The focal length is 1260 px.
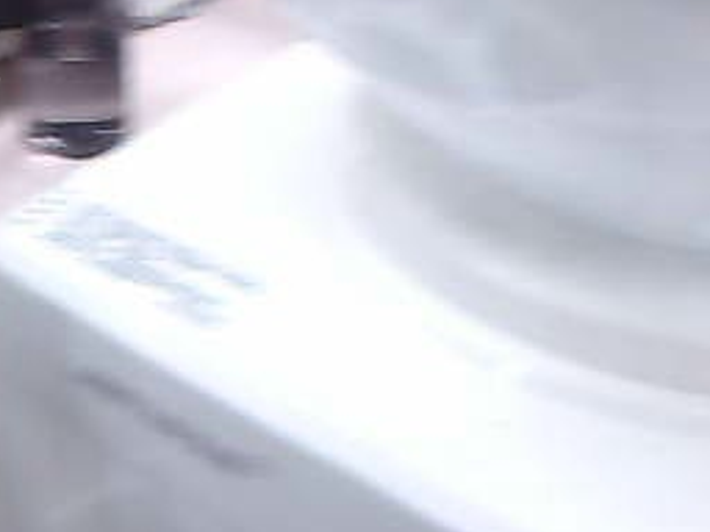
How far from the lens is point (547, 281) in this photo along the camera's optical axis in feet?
1.091

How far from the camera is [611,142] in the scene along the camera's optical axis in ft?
0.928

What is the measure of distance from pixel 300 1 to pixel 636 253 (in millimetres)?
109

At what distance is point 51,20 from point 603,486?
0.531m

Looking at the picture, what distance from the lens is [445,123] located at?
305 millimetres

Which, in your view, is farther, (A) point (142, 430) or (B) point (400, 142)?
(B) point (400, 142)

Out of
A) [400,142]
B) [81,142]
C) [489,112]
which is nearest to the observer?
[489,112]

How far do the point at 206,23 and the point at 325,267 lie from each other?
64.8 centimetres

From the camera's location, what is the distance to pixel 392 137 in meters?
0.382

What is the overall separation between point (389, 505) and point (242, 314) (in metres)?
0.068

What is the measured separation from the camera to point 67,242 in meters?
0.357

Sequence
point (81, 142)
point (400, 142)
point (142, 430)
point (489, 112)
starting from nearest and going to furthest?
point (489, 112)
point (142, 430)
point (400, 142)
point (81, 142)

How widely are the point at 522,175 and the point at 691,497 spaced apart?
82 mm

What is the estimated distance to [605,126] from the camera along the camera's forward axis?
0.911 feet

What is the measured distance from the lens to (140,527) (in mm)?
362

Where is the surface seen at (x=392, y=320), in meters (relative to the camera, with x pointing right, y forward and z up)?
(0.010, 0.341, -0.014)

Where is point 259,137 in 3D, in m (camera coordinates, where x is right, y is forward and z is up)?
(-0.031, 0.413, 0.042)

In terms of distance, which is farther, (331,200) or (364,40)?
(331,200)

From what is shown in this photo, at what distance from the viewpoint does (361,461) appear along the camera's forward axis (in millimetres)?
304

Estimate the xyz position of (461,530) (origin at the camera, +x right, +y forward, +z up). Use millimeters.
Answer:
(23, 293, -59)

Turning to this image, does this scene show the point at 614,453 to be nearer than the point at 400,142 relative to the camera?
Yes

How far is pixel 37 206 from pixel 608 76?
0.183m

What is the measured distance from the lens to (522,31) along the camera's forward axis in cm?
26.4
